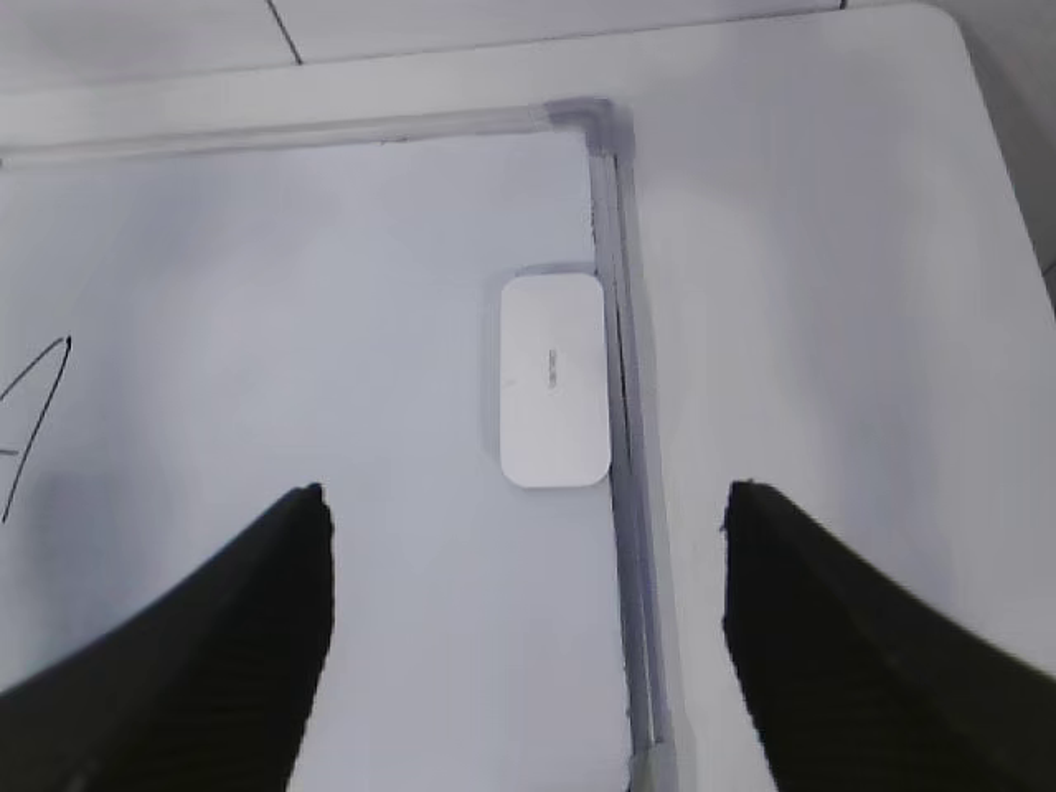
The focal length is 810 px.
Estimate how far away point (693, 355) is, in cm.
50.1
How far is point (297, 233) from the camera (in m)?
0.556
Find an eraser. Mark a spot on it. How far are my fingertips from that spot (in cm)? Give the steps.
Where the fingertips would meet: pixel (524, 535), depth: about 12.1 cm
Eraser: pixel (555, 403), depth: about 47.2 cm
Forward = object depth - fingertip depth = 47.2 - 12.1 = 35.1 cm
Right of the fingertips: about 1.5 cm
Down from the fingertips: about -0.4 cm
Straight-line distance = sqrt(forward^2 + right^2 + down^2) = sqrt(35.1^2 + 1.5^2 + (-0.4)^2) = 35.1 cm
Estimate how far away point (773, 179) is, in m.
0.544
